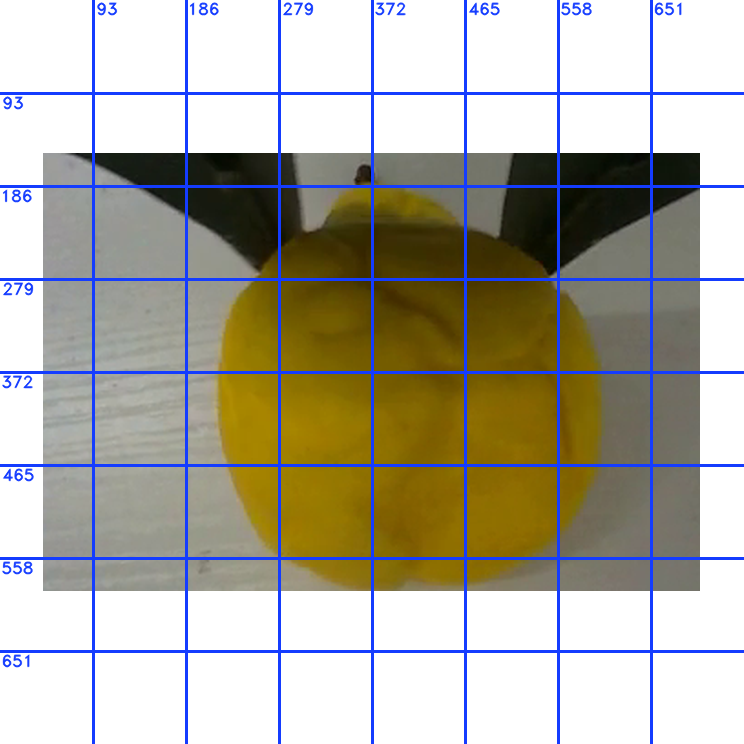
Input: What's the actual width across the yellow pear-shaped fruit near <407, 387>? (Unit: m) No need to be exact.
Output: 0.06 m, roughly.
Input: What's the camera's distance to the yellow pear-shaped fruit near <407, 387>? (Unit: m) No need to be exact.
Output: Looks like 0.10 m.
